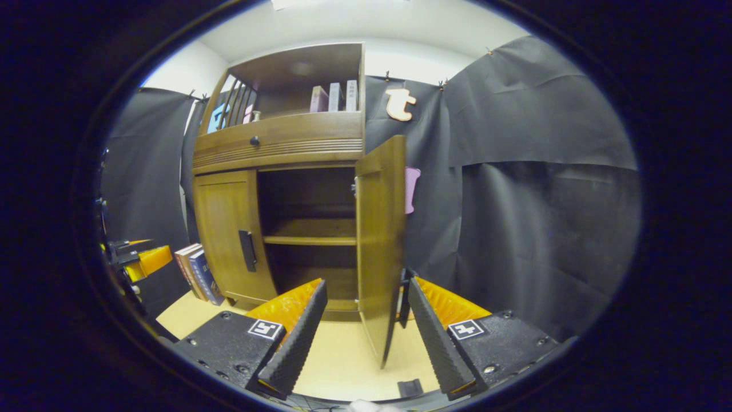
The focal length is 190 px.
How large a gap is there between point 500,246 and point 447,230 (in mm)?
438

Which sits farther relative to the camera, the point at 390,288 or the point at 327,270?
the point at 327,270

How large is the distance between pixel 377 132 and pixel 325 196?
53.4cm

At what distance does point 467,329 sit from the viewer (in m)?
0.062

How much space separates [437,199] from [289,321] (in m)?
1.073

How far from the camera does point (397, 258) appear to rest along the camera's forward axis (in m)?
0.172

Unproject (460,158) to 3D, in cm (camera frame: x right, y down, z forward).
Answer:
(52.2, -33.0, 88.4)

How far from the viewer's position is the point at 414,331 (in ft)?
1.613

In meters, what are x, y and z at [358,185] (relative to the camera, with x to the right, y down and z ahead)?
(-0.019, -0.064, 0.406)

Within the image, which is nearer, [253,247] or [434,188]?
[253,247]

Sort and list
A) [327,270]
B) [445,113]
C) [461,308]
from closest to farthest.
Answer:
[461,308] → [327,270] → [445,113]

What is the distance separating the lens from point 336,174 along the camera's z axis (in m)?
0.747

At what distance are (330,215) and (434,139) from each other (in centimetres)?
81.3

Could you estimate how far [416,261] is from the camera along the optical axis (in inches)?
42.50

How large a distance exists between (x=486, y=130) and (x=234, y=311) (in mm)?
1431

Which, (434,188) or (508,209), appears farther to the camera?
(434,188)

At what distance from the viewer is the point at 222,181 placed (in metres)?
0.397

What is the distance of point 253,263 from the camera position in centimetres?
43.1

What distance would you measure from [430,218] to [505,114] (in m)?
0.783

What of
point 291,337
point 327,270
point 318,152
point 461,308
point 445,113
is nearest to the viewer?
point 291,337

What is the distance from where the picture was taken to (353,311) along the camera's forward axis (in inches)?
20.71

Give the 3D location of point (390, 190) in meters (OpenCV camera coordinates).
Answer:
(0.022, -0.021, 0.174)

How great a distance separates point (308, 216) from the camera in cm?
75.7
